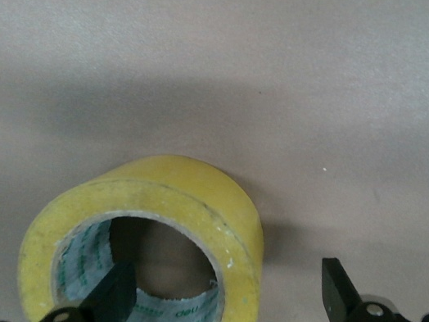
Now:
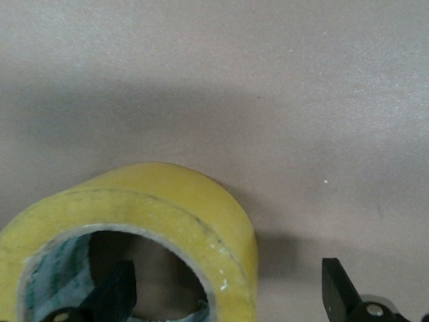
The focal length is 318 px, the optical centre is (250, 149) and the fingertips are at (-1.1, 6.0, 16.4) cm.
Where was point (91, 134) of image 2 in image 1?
[108, 131]
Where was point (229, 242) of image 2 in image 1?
[233, 225]
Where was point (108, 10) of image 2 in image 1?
[119, 15]
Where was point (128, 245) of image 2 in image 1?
[144, 229]
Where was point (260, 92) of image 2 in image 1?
[261, 87]
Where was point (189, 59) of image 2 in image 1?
[195, 58]
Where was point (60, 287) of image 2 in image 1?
[86, 268]
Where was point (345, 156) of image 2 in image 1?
[342, 145]
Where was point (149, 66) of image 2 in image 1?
[158, 66]
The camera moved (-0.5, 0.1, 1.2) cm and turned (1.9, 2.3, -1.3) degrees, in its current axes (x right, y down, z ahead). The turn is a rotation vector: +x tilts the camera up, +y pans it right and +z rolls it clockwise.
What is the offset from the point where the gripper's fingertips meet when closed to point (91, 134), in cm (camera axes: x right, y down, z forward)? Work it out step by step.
Same point in image 1: (108, 131)
Lens distortion: small
Corrected for the turn = (108, 131) rotated by (-1.9, -2.3, 1.3) degrees = (93, 138)
Parallax in y = 138 - 134 = 4 px, too small to triangulate
Depth by eye ≈ 15.8 cm
Right of the camera = (x - centre x) × depth / focal length = (91 - 250) × 15.8 / 318 = -7.9 cm
Down from the camera = (y - centre y) × depth / focal length = (134 - 149) × 15.8 / 318 = -0.7 cm
Offset = (right, down, depth) - fingertips = (-7.9, -0.7, 15.8) - (-1.1, 6.0, 16.4) = (-6.8, -6.7, -0.6) cm
Would the fingertips close on that exact spot? no
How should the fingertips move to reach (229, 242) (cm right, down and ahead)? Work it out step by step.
Same point in image 1: (233, 225)
Lens distortion: small
Corrected for the turn = (233, 225) rotated by (-1.9, -2.3, 1.3) degrees = (218, 236)
Parallax in x = 218 - 229 = -11 px
Pixels from centre = 218 - 250 = -32 px
Depth = (focal length × move right - pixels from centre × move ahead) / parallax = (318 × (-0.5) - (-32) × 1.2) / (-11) = (-159 - (-38.4)) / (-11) = -120.6 / (-11) = 11.0 cm
Right of the camera = (x - centre x) × depth / focal length = (229 - 250) × 11.0 / 318 = -0.7 cm
Down from the camera = (y - centre y) × depth / focal length = (242 - 149) × 11.0 / 318 = 3.2 cm
Offset = (right, down, depth) - fingertips = (-0.7, 3.2, 11.0) - (-1.1, 6.0, 16.4) = (0.4, -2.8, -5.4) cm
Would the fingertips close on that exact spot? no
